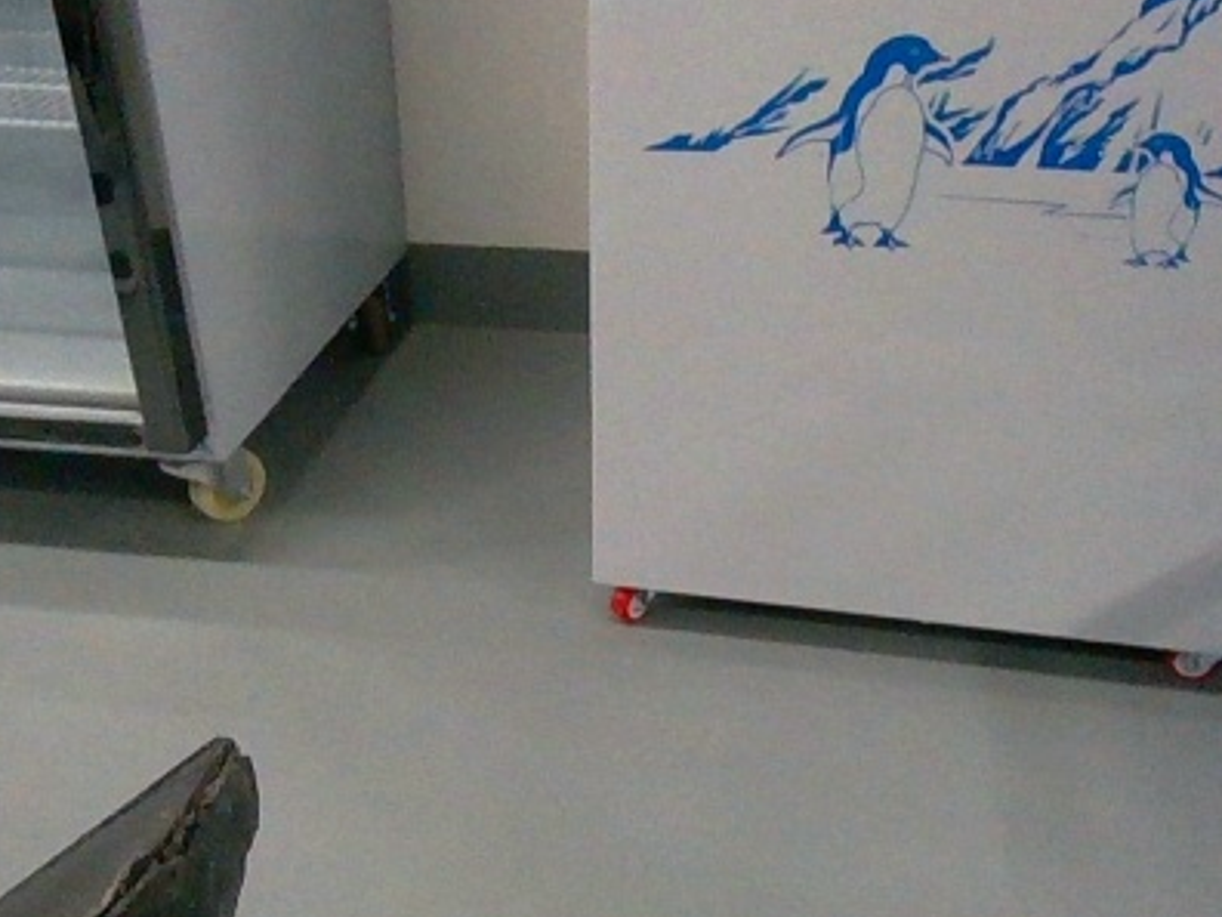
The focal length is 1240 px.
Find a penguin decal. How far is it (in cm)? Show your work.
Location: (1164, 202)
Edge pixels: (1130, 165), (1186, 242)
Apparent size = sqrt((1186 - 1130)^2 + (242 - 165)^2) = 95 px
Physical size: about 5.6 cm
Distance = focal length * physical size / apparent size = 1240 * 5.6 / 95 = 73.1 cm
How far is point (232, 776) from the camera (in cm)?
9.5
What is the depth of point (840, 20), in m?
0.678
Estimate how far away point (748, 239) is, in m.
0.755
